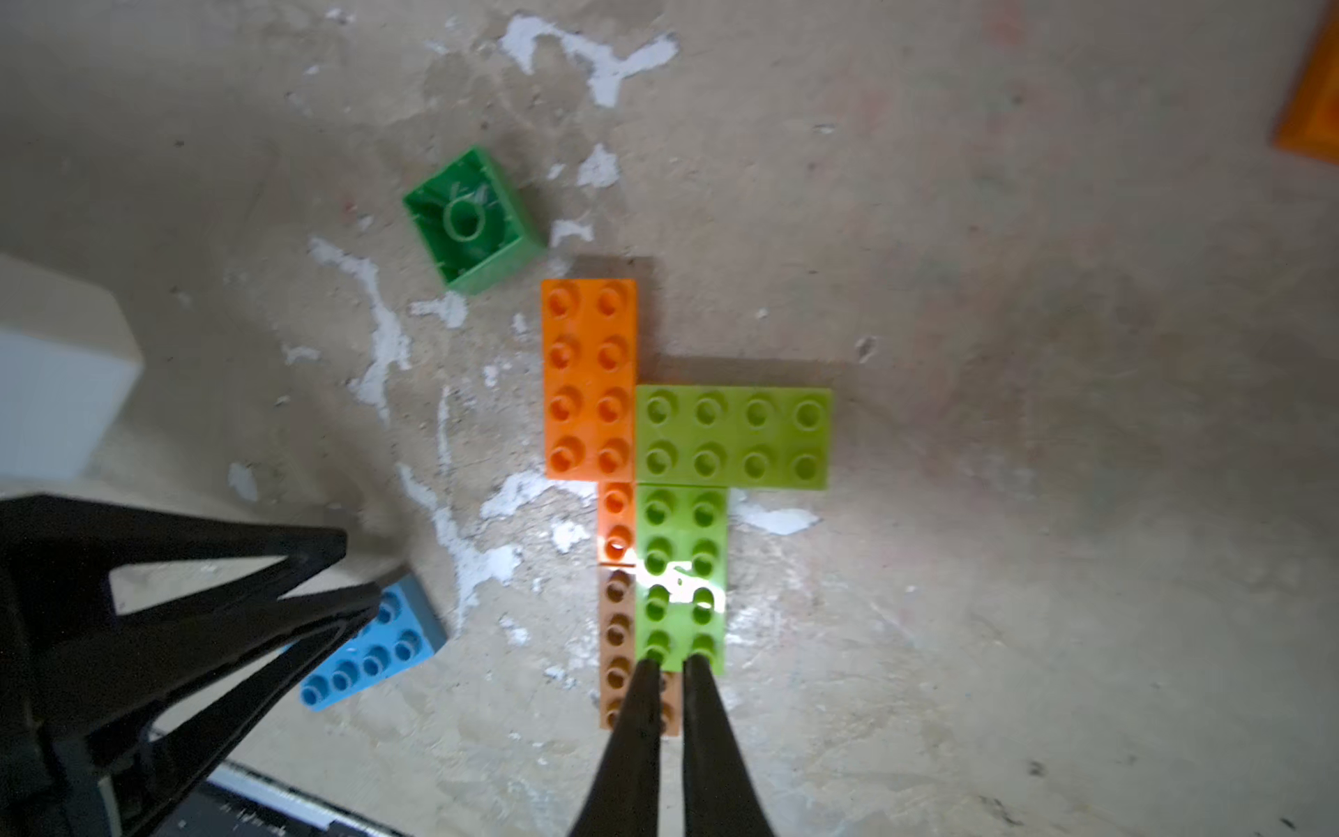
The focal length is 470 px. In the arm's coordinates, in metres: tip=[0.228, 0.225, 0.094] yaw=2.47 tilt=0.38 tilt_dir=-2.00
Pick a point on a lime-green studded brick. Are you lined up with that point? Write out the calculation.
Lime-green studded brick: pixel (681, 552)
Going straight down, the gripper lands at: (688, 556)
Error right in the image: about -0.002 m
Error up in the image: about 0.001 m
Image right, in the arm's axes = (cos(yaw), sin(yaw)) = (cos(2.47), sin(2.47)) = (-0.783, 0.622)
Image up, in the arm's axes = (-sin(yaw), cos(yaw)) = (-0.622, -0.783)
Move = error right * image right + error up * image up = -0.002 * (-0.783, 0.622) + 0.001 * (-0.622, -0.783) = (0.001, -0.002) m
Goal = tip + move = (0.228, 0.225) + (0.001, -0.002) = (0.229, 0.223) m
Length of the move = sqrt(0.001^2 + (-0.002)^2) = 0.002 m
Lined up (within 0.02 m)? 0.002 < 0.02, so yes
